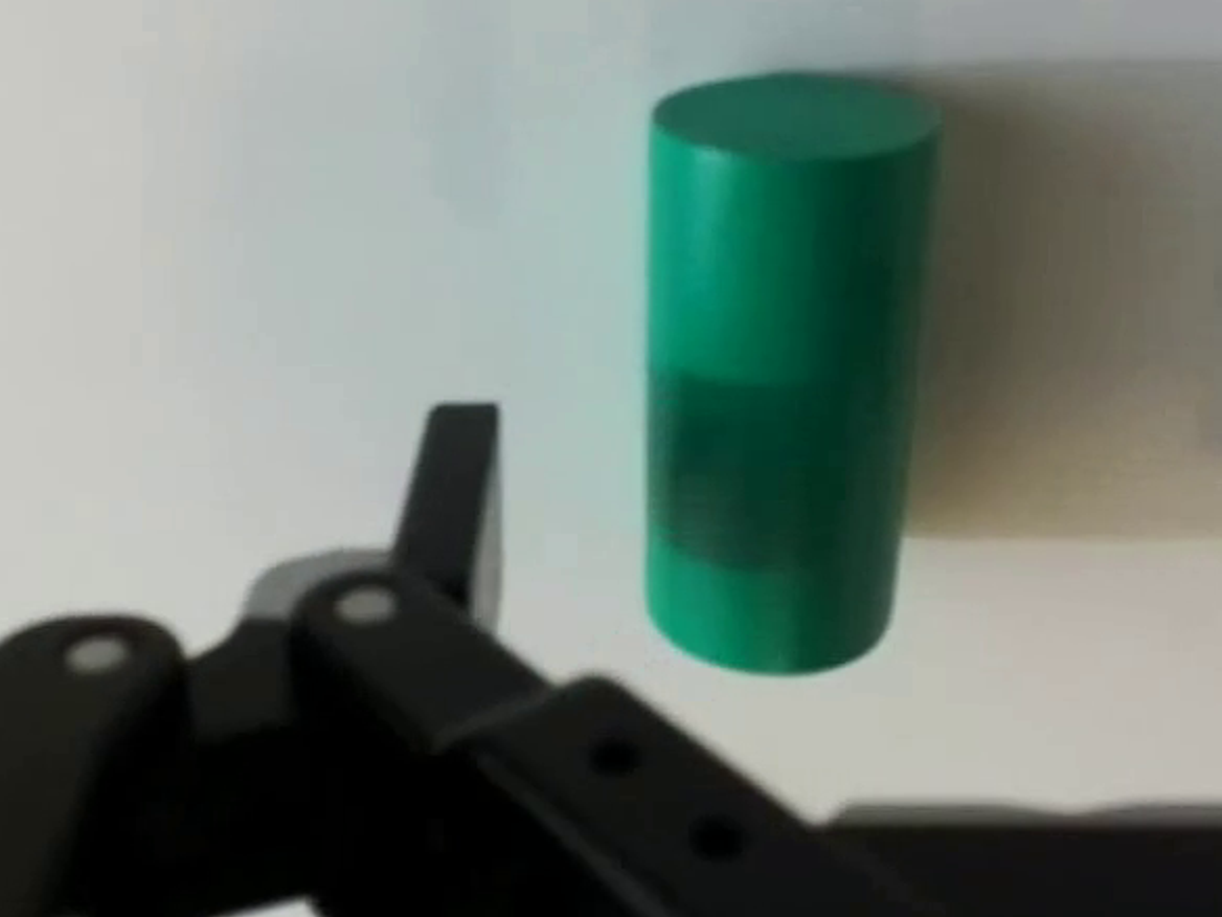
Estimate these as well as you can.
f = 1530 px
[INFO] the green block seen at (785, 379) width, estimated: 2.8 cm.
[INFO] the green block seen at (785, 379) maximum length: 6.4 cm.
